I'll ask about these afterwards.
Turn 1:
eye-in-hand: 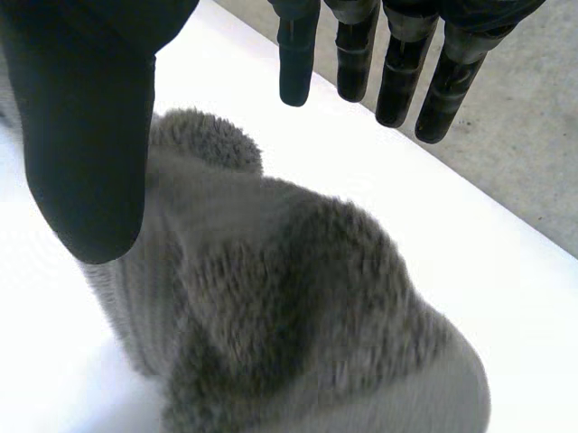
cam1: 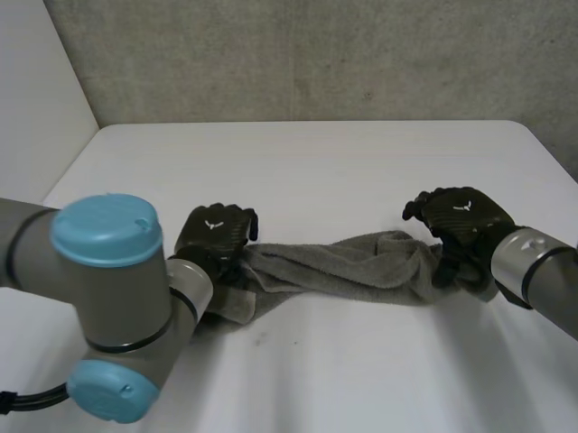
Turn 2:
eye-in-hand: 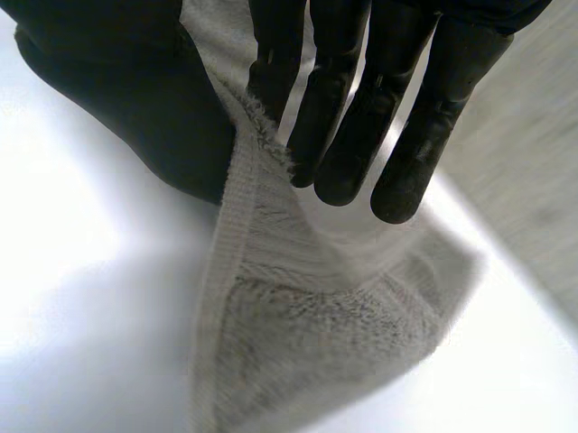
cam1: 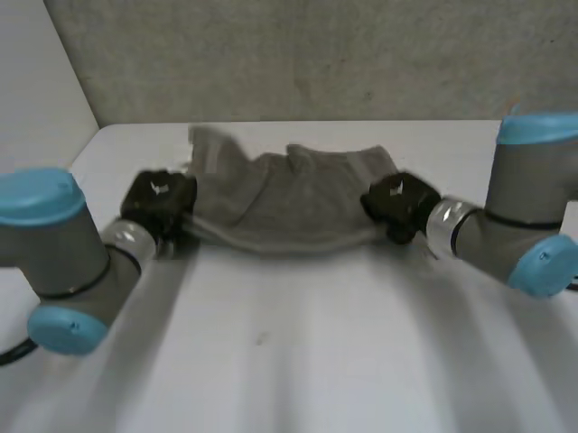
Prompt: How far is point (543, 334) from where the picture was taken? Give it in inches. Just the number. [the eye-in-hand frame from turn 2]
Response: 16.5

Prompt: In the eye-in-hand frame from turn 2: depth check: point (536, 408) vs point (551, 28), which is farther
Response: point (551, 28)

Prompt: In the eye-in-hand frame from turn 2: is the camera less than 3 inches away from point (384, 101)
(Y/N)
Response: N

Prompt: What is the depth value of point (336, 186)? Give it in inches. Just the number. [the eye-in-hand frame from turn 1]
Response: 15.3

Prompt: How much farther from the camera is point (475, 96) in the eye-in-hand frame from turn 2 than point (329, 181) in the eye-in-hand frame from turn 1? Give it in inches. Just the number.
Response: 5.9

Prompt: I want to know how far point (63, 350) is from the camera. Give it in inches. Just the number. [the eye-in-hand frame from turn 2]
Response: 5.5

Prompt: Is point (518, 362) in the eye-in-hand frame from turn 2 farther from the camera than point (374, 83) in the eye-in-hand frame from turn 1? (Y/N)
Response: N

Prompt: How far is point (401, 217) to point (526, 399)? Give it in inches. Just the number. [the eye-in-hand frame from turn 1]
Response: 7.8

